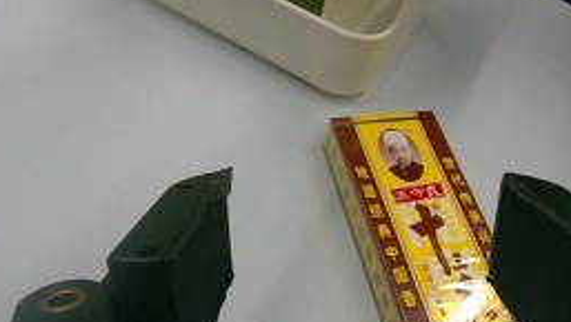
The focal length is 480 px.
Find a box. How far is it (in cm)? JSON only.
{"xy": [421, 225], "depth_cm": 22.1}
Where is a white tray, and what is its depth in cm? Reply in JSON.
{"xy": [334, 47], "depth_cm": 24.4}
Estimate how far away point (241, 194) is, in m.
0.237
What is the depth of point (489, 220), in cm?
26.1
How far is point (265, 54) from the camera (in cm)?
27.5
